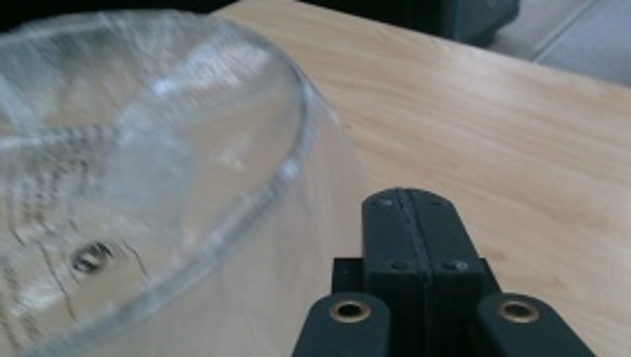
How far is the surface at <576, 21> from the surface at <376, 328>? Use millimeters. Roughly is fine. Leave out the unit. Answer: 2332
If you stretched a string from the surface at <411, 40> straight to the surface at <604, 307>, how long would it be? Use millimeters. Roughly is fine. Leave out the unit. Answer: 358
I wonder if the surface at <604, 307> is further away from the camera than the surface at <411, 40>. Answer: No
How much depth separates the surface at <606, 162> from the surface at <576, 21>? Use millimeters. Roughly is fine. Leave out the unit. Answer: 1669
which one closer to camera, the surface at <489, 141> or the surface at <376, 328>? Answer: surface at <376, 328>
What is the Euclidean distance between the surface at <489, 141> and the surface at <606, 282>? Use millimeters. Roughly is fine. Leave out the unit. Answer: 148
